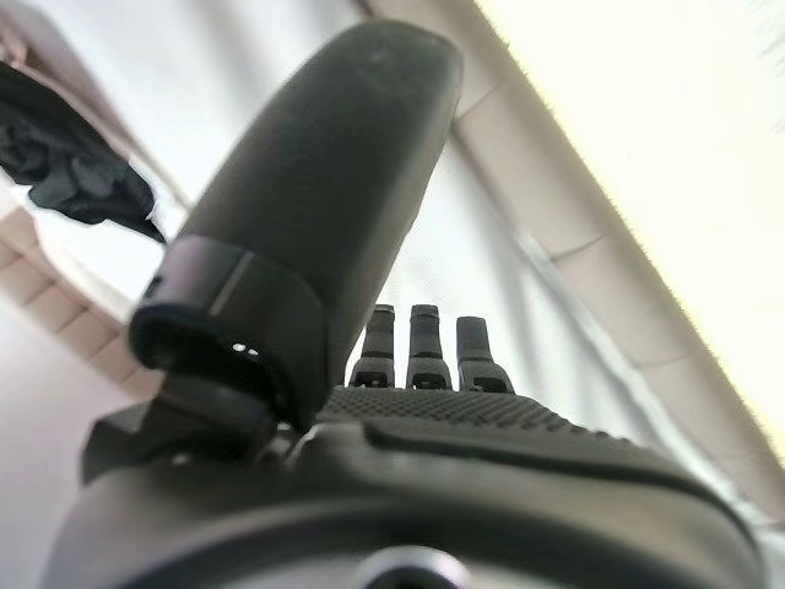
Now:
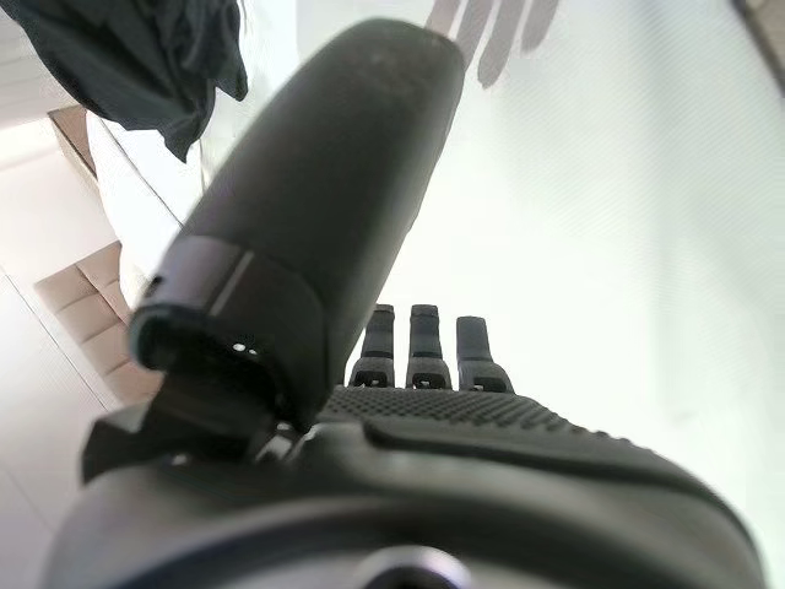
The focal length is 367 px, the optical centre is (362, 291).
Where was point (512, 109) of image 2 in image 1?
hidden
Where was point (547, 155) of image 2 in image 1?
hidden
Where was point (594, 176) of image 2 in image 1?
hidden
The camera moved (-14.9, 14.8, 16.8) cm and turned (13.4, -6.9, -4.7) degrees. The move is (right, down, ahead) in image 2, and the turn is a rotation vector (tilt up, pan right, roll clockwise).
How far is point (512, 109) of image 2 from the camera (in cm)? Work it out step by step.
Same point in image 1: hidden, so can't triangulate
Depth by eye ≈ 33.8 cm
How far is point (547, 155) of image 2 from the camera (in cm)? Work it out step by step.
Same point in image 1: hidden, so can't triangulate
Depth by eye ≈ 33.8 cm
